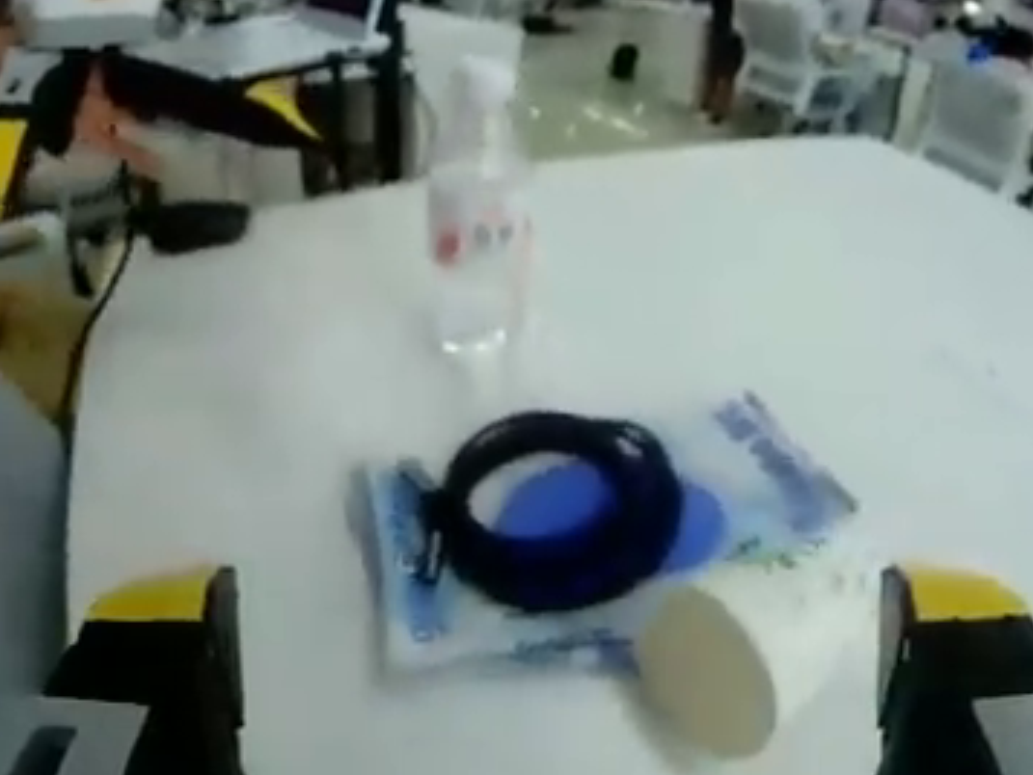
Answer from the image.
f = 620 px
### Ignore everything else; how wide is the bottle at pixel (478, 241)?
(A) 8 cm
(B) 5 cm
B

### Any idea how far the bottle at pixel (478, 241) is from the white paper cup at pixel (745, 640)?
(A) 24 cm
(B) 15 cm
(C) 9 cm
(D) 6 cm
A

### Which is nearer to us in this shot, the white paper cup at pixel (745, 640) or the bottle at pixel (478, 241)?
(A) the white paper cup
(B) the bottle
A

